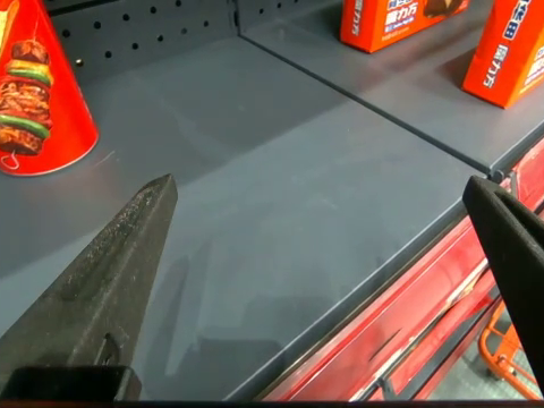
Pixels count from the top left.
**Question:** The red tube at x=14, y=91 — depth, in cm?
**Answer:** 21

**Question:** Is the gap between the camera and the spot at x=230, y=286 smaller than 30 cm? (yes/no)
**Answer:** Yes.

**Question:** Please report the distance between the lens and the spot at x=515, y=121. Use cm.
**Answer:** 27

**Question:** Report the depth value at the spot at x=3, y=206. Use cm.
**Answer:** 22

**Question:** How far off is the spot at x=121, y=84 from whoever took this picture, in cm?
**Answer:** 31

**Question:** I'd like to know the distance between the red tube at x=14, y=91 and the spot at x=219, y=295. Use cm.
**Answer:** 16

